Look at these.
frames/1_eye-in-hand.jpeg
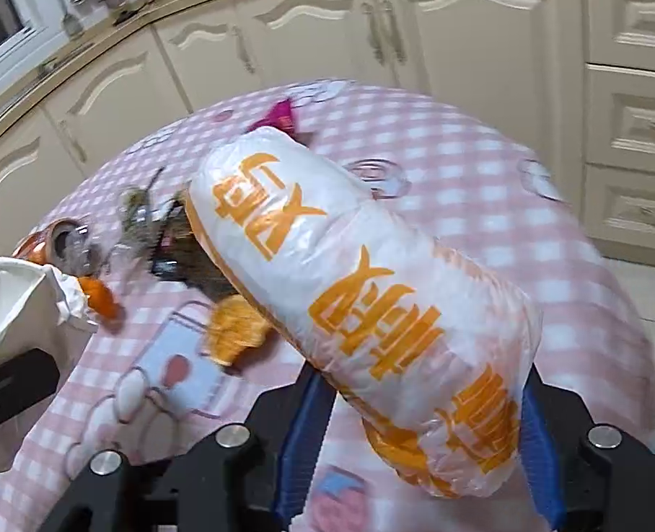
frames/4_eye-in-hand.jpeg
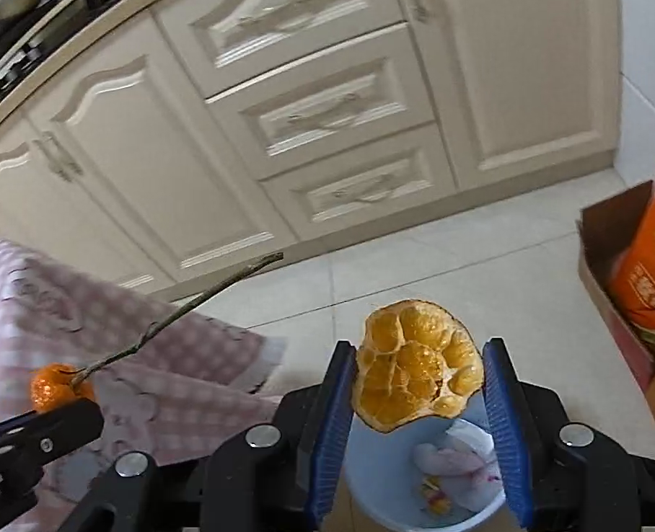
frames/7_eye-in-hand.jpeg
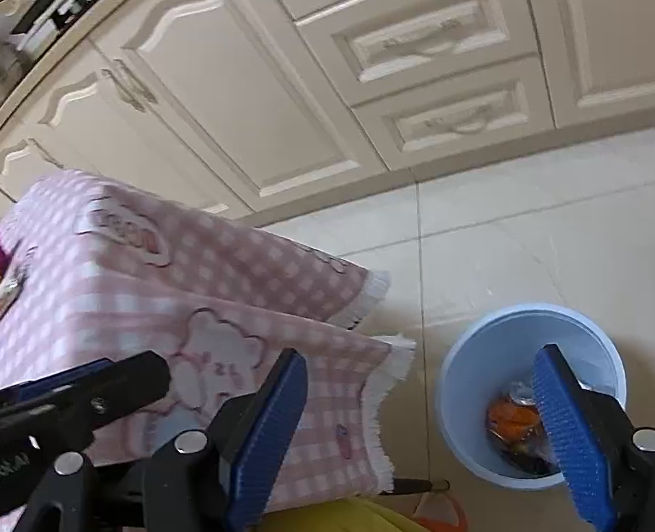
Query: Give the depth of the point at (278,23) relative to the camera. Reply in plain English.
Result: Relative to the camera, the point at (278,23) sits at a depth of 713 mm.
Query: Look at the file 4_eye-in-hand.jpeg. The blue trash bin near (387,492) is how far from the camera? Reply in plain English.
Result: The distance from the camera to the blue trash bin near (387,492) is 625 mm.
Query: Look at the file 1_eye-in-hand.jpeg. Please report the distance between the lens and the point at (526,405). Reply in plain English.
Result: Along the camera's viewing axis, the point at (526,405) is 91 mm out.
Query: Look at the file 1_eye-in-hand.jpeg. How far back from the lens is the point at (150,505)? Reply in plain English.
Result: The point at (150,505) appears at a camera distance of 73 mm.
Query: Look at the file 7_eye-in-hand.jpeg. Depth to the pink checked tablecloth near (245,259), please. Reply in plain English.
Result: The pink checked tablecloth near (245,259) is at a depth of 411 mm.
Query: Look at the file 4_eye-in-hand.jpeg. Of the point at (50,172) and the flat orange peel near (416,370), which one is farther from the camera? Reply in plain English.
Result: Of the flat orange peel near (416,370) and the point at (50,172), the more distant from the viewpoint is the point at (50,172).
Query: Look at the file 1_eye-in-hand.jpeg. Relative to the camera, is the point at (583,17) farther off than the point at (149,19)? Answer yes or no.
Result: No
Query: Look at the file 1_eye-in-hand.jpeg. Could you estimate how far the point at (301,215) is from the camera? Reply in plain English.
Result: As far as I can tell, the point at (301,215) is 98 mm from the camera.
